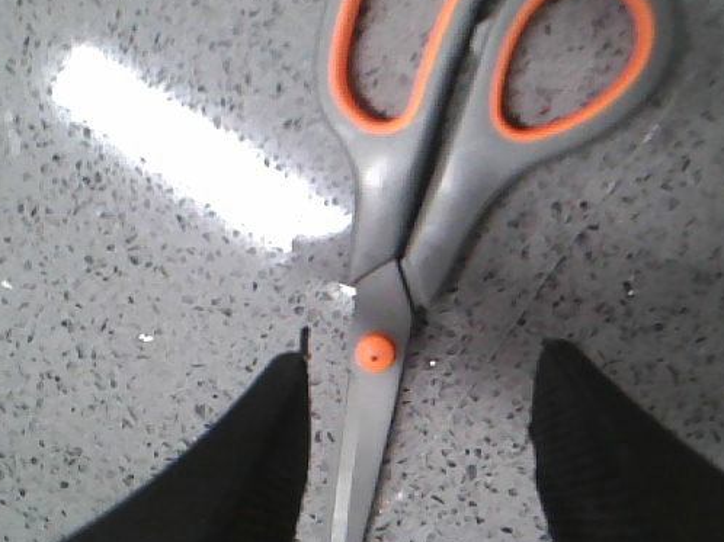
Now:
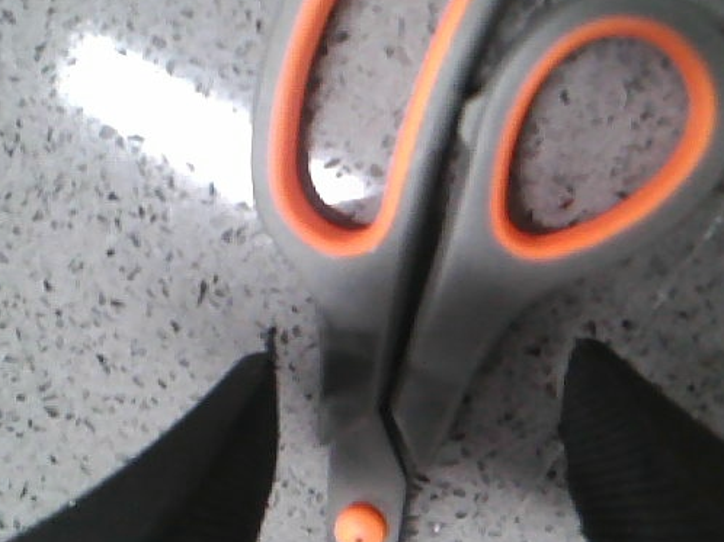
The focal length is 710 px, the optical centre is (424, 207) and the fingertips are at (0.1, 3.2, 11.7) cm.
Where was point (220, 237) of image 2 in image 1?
[282, 125]
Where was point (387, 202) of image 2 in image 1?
[414, 96]
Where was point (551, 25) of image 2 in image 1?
out of view
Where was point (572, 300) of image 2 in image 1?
[544, 184]
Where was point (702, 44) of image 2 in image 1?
out of view
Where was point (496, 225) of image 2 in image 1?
[493, 115]
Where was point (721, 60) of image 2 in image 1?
[661, 6]
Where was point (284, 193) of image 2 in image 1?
[337, 85]
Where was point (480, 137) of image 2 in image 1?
[486, 47]
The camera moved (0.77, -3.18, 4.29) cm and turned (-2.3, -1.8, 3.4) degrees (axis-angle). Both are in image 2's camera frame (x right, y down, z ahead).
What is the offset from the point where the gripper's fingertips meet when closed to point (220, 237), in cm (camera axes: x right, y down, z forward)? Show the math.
In image 1: (282, 125)
Lens distortion: small
Corrected for the turn = (282, 125) rotated by (2.3, 1.8, -3.4) degrees = (299, 104)
Disparity in y = 104 - 237 = -133 px
Pixels from centre = 104 - 207 = -103 px
Depth = (focal length * move down - pixels from centre * move ahead) / disparity = (710 * (-3.18) - (-103) * 4.29) / (-133) = (-2257.8 - (-441.87)) / (-133) = -1815.93 / (-133) = 13.7 cm
Right of the camera = (x - centre x) * depth / focal length = (220 - 424) * 13.7 / 710 = -3.9 cm
Down from the camera = (y - centre y) * depth / focal length = (237 - 207) * 13.7 / 710 = 0.6 cm
Offset = (right, down, depth) - fingertips = (-3.9, 0.6, 13.7) - (0.1, 3.2, 11.7) = (-4.0, -2.6, 2.0) cm
Is that point where the fingertips would close? no
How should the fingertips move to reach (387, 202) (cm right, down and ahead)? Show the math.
In image 1: (414, 96)
Lens distortion: small
Corrected for the turn = (414, 96) rotated by (2.3, 1.8, -3.4) degrees = (429, 67)
Disparity in y = 67 - 202 = -135 px
Pixels from centre = 67 - 207 = -140 px
Depth = (focal length * move down - pixels from centre * move ahead) / disparity = (710 * (-3.18) - (-140) * 4.29) / (-135) = (-2257.8 - (-600.6)) / (-135) = -1657.2 / (-135) = 12.3 cm
Right of the camera = (x - centre x) * depth / focal length = (387 - 424) * 12.3 / 710 = -0.6 cm
Down from the camera = (y - centre y) * depth / focal length = (202 - 207) * 12.3 / 710 = -0.1 cm
Offset = (right, down, depth) - fingertips = (-0.6, -0.1, 12.3) - (0.1, 3.2, 11.7) = (-0.7, -3.3, 0.6) cm
Is that point where the fingertips would close? no
